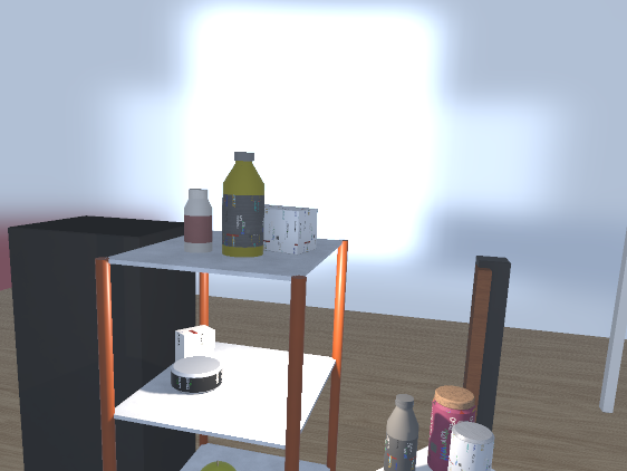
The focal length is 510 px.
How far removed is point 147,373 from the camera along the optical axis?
160.3 centimetres

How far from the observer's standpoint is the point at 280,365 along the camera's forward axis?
94.0cm

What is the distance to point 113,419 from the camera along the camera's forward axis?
0.730 meters

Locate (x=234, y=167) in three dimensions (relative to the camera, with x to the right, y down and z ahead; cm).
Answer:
(-11.7, -9.8, 75.0)

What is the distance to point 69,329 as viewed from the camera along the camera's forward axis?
1604mm

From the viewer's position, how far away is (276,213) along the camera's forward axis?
0.798 meters

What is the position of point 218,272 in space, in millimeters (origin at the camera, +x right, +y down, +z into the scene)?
(-126, 50, 663)

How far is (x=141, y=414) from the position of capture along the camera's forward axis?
2.409 feet

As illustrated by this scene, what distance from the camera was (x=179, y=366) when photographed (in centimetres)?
82.8

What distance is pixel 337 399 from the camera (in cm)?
99.4

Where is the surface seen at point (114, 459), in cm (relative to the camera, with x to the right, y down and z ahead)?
(-29.8, 33.5, 73.9)

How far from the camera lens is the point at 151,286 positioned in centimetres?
159.2
